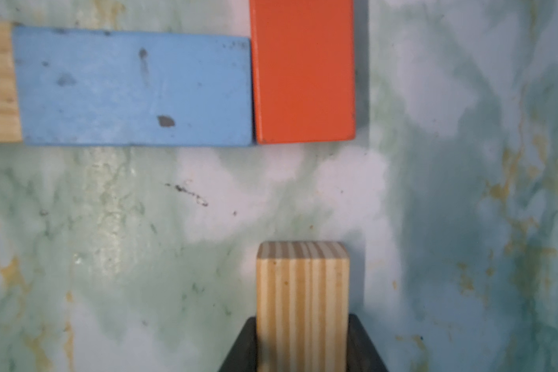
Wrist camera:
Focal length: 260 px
TCP centering move for the spare wood block seen at (303, 278) ... 0.1 inches right / 1.1 inches up
